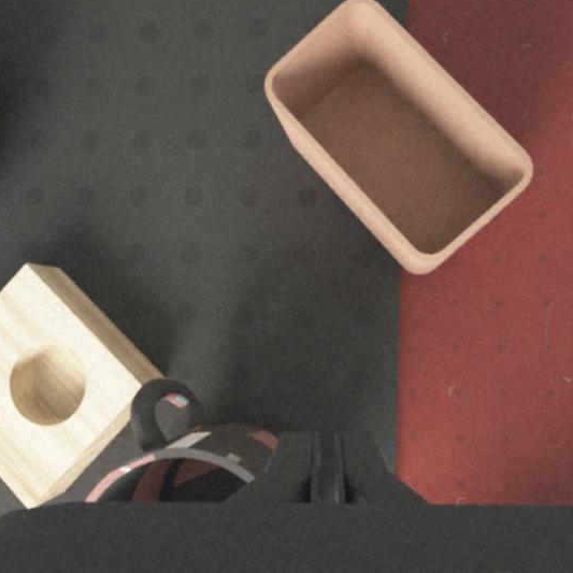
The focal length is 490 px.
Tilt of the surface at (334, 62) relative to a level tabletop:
90 deg
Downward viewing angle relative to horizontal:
78 deg
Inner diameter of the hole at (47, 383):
44 millimeters
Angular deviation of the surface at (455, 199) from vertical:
90 deg
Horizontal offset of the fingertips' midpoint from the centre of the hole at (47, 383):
158 millimeters
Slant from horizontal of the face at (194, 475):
0 deg
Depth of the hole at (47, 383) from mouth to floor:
19 millimeters
